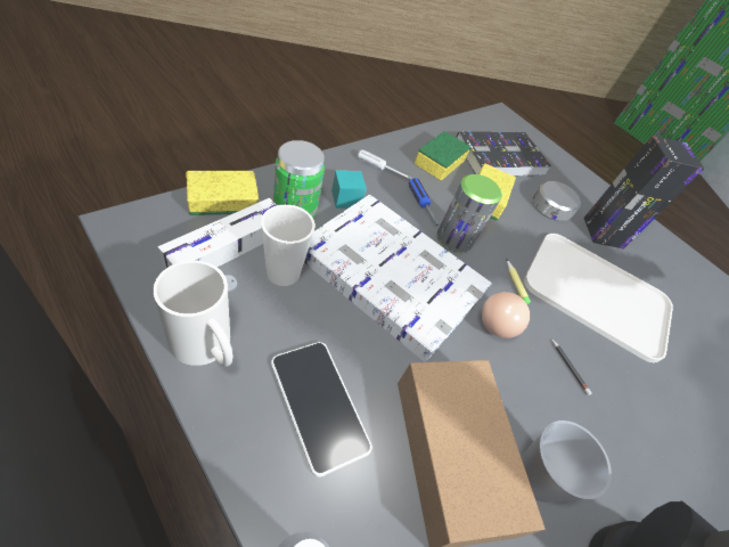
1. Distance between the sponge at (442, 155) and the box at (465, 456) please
approx. 57.2 cm
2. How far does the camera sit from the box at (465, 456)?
approx. 46.6 cm
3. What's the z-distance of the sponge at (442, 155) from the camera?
approx. 84.8 cm
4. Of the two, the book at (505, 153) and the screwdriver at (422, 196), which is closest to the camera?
the screwdriver
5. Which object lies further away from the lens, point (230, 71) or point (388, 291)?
point (230, 71)
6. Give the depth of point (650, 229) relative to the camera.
approx. 90.3 cm
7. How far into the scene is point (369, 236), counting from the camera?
approx. 68.0 cm
